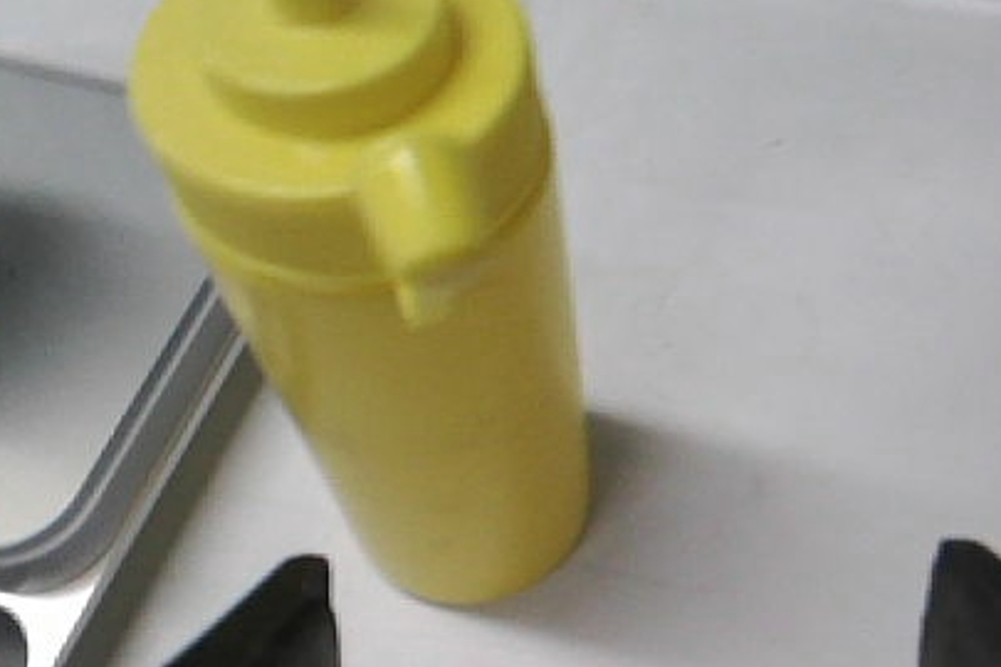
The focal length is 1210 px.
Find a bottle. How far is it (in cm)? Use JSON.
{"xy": [337, 112], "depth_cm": 16.8}
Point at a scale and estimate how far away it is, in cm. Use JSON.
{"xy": [21, 433], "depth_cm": 29.2}
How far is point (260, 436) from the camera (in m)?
0.329
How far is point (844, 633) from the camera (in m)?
0.298
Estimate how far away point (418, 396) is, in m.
0.213
